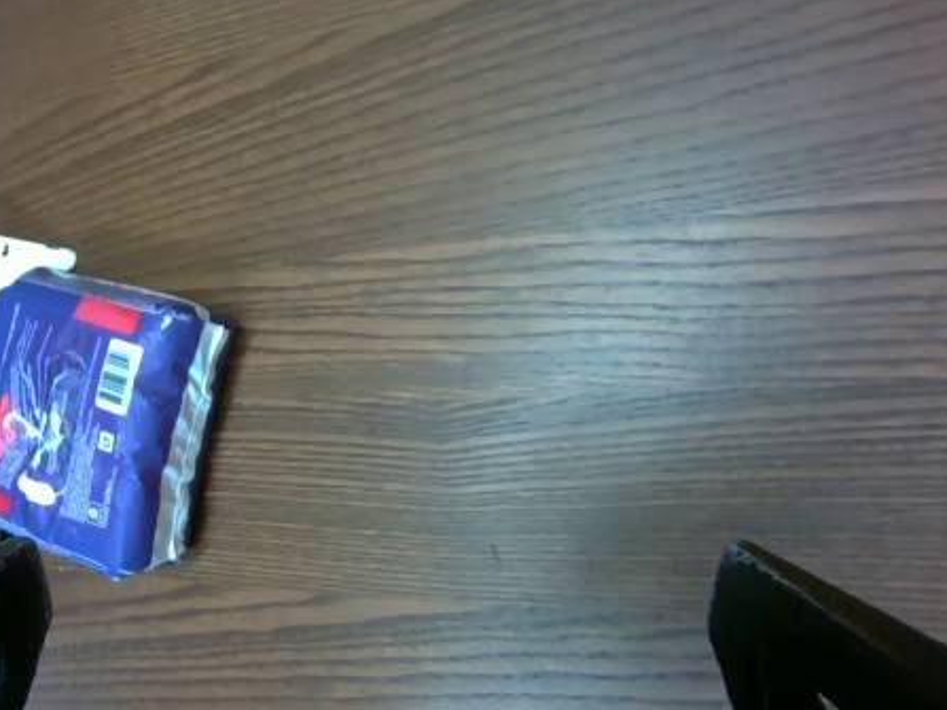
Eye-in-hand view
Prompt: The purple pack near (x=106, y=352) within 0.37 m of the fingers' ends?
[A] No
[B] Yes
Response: B

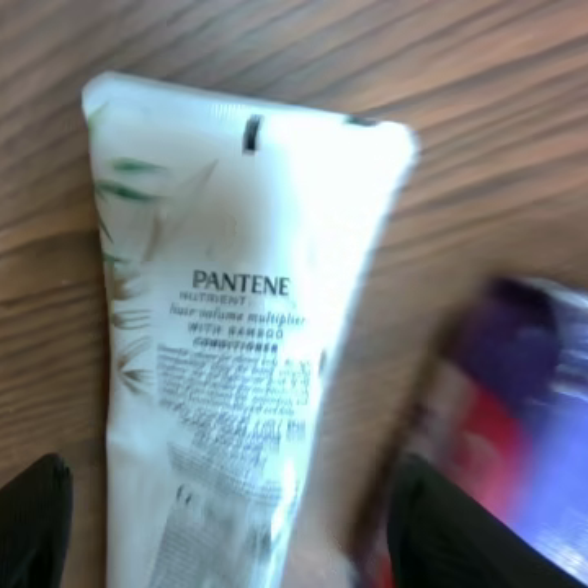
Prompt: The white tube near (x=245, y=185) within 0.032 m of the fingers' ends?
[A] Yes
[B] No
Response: B

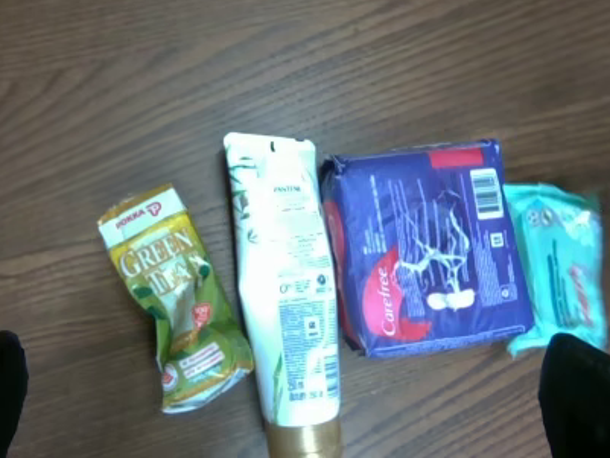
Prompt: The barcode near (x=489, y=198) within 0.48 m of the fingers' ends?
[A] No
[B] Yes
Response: B

